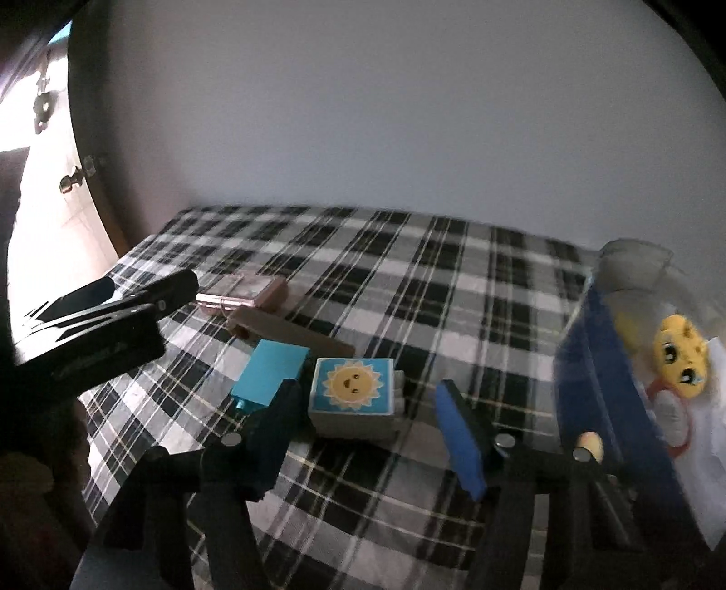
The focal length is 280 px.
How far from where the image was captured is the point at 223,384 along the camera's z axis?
0.168 meters

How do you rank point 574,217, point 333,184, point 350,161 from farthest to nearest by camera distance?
point 333,184 → point 350,161 → point 574,217

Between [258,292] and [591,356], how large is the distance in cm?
22.0

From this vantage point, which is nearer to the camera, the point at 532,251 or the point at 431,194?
the point at 532,251

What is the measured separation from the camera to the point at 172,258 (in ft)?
1.066

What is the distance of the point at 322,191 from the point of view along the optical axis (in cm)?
35.8

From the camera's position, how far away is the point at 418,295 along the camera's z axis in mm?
217

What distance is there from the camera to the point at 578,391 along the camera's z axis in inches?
4.18

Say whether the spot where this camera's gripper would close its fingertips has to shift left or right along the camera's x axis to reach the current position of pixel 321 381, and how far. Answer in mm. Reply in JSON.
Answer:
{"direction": "left", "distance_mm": 22}

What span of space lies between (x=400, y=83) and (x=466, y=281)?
0.738ft

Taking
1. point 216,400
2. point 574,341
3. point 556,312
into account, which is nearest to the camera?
point 574,341

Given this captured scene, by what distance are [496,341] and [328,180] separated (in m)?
0.293

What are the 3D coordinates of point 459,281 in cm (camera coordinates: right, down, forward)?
(7.8, -2.5, 22.6)

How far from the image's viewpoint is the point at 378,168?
30.7 cm

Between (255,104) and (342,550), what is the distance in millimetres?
472

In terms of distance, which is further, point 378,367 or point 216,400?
point 216,400

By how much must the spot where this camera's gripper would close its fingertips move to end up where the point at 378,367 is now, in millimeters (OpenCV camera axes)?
(4, -10, 1)

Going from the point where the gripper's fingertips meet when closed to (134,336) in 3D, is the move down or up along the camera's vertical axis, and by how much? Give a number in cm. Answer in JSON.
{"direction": "up", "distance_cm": 2.7}

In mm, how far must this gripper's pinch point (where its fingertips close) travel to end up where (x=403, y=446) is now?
38

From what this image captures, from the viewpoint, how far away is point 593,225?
9.22 inches

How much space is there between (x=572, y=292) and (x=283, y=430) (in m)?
0.252

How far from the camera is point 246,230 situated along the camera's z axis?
0.347 meters

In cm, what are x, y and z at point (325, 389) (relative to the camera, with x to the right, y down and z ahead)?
(-1.9, 3.5, 12.4)

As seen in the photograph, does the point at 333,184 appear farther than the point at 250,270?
Yes

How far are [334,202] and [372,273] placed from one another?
17.3cm

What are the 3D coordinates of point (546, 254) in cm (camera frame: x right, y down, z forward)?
(19.0, -6.0, 24.9)

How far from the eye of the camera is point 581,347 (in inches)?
4.46
